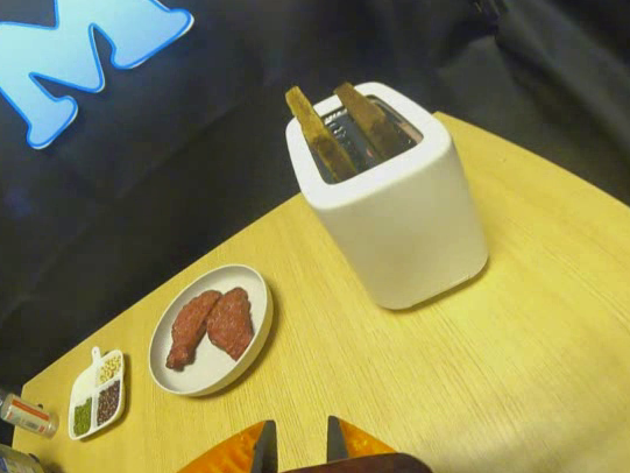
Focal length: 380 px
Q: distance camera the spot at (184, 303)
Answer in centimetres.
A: 53.2 centimetres or so.
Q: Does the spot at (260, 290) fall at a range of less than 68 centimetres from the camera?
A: yes
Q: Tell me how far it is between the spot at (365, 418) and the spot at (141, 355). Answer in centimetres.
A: I get 39.6 centimetres.
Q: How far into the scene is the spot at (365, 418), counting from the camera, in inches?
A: Around 11.3 inches.
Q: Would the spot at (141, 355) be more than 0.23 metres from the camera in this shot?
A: yes
